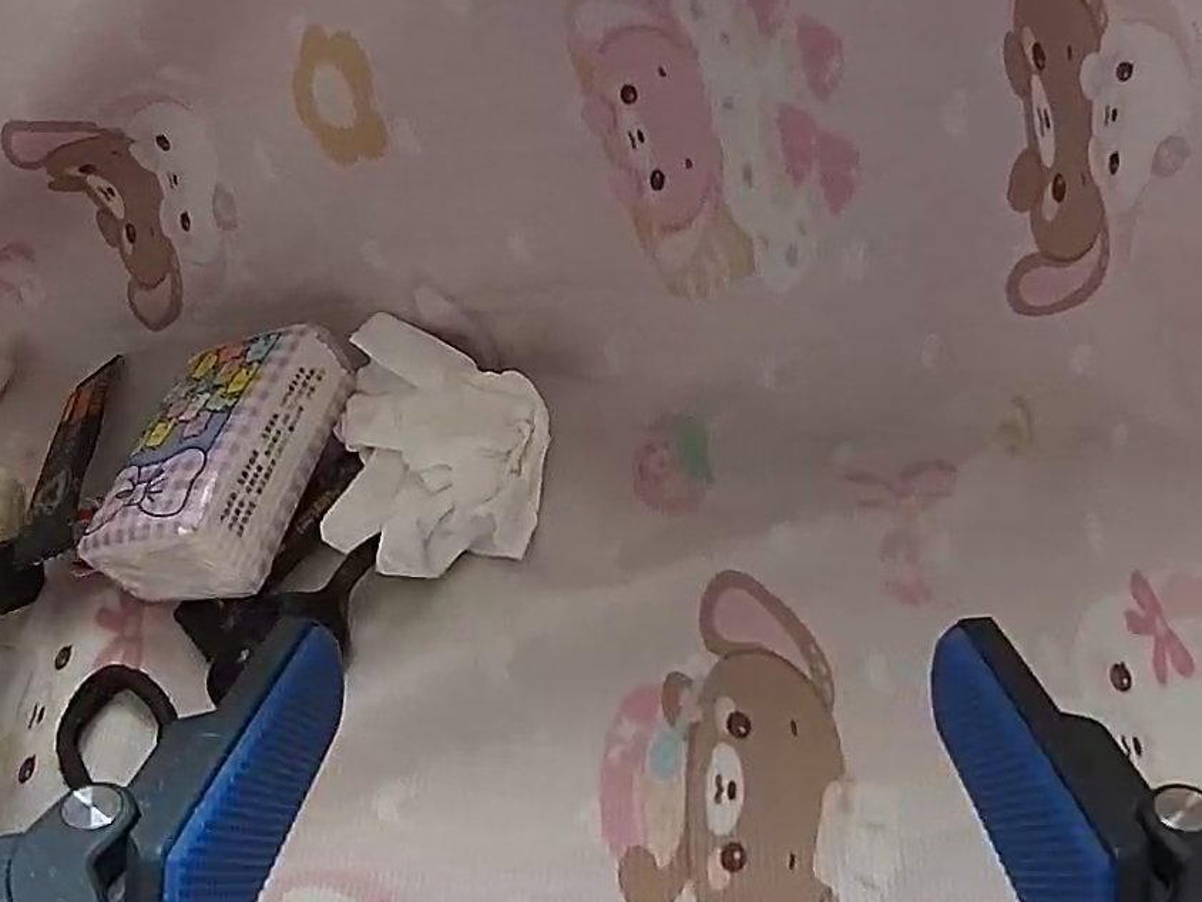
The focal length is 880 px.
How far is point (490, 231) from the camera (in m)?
0.21
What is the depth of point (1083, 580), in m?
0.20
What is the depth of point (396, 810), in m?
0.17
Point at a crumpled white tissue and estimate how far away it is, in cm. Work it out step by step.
Position in the image: (449, 445)
Edge pixels: (338, 436), (544, 470)
Size in the image = √((544 - 338)² + (470 - 436)²) = 209 px
Real size ≈ 5.4 cm
Depth = focal length × real size / size in the image = 880 × 5.4 / 209 = 22.7 cm
